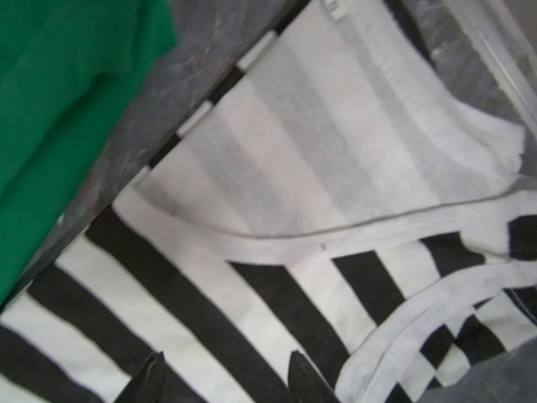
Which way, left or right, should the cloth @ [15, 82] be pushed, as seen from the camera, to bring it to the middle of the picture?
Right
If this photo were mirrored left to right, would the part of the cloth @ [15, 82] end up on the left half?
No
